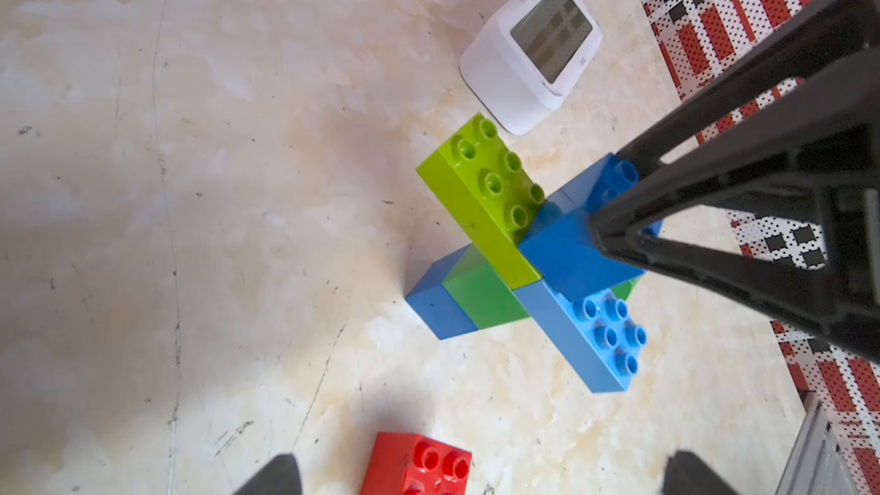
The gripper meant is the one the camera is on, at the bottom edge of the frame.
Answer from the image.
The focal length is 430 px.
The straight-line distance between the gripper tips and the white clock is 268 mm.
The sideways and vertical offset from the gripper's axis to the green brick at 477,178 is 1 mm to the left and 32 mm up.
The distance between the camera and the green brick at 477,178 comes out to 166 mm.
